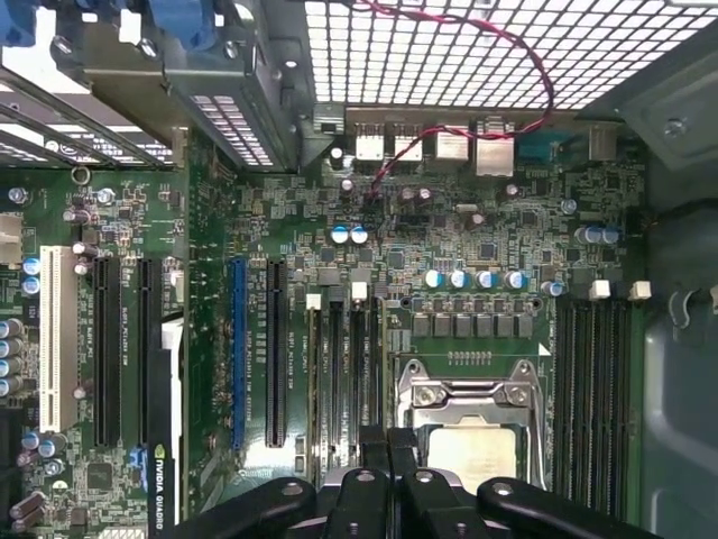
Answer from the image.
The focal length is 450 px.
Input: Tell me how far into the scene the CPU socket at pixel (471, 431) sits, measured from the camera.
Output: 21.6 cm
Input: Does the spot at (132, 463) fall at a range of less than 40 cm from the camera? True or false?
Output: true
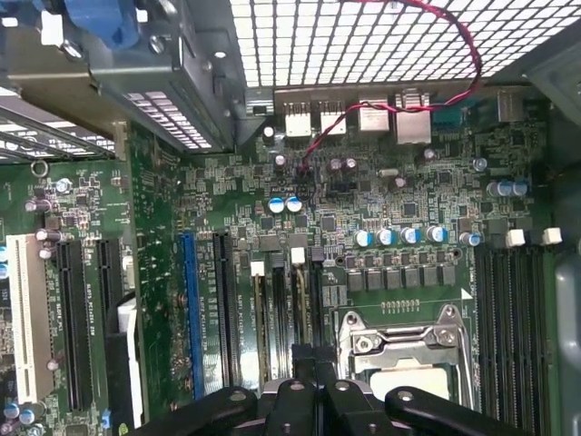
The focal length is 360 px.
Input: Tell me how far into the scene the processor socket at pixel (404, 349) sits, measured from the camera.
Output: 19.6 cm
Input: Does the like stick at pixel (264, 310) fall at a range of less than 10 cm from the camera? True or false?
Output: false
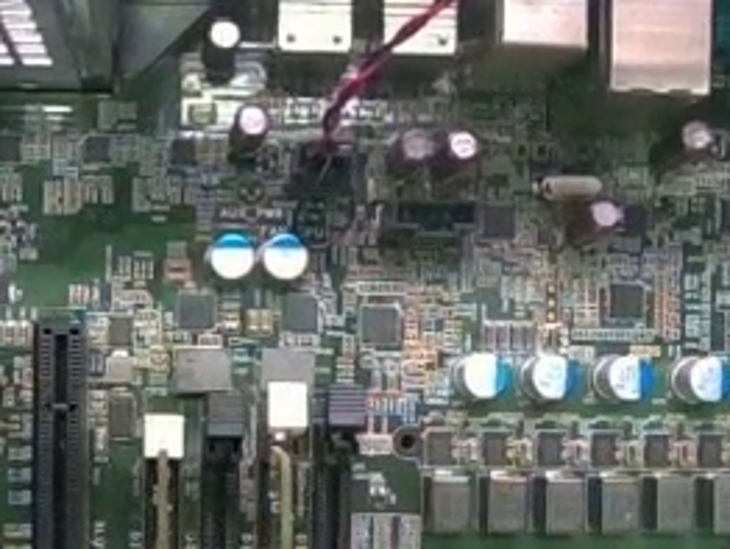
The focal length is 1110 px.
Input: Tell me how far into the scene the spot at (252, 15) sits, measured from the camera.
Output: 20.3 cm
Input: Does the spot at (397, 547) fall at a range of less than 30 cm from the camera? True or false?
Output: true
